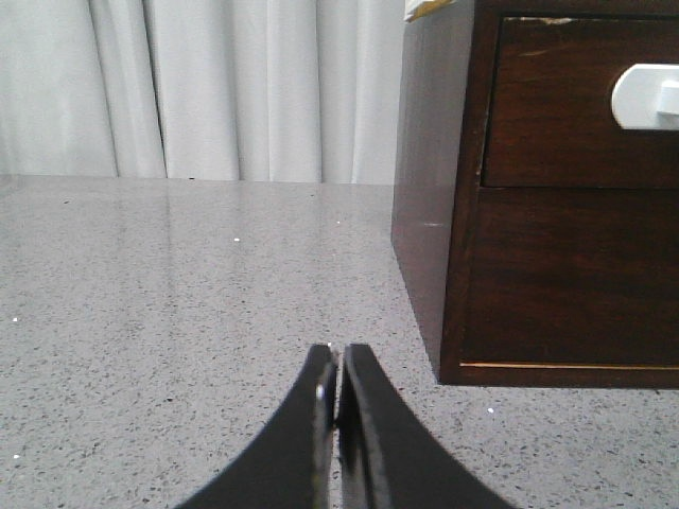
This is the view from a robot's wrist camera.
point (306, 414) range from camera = 0.083 m
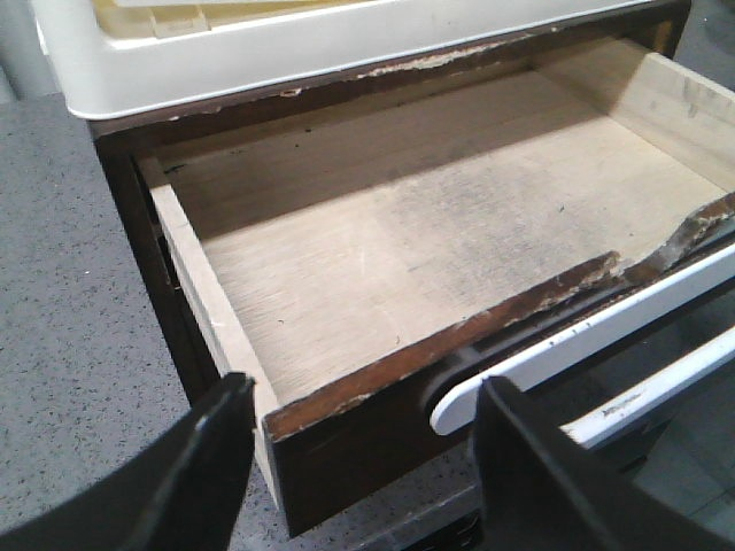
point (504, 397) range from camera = 0.101 m
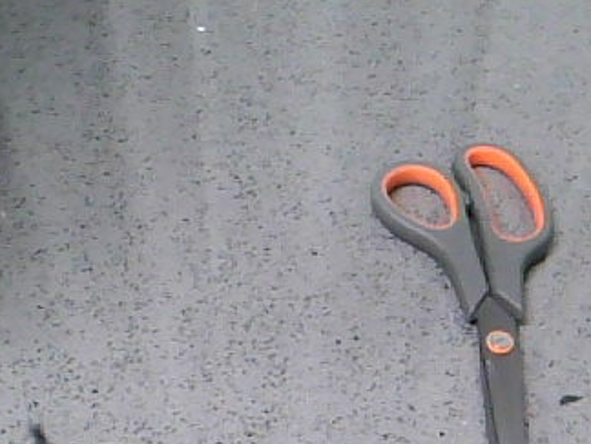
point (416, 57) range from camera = 0.495 m
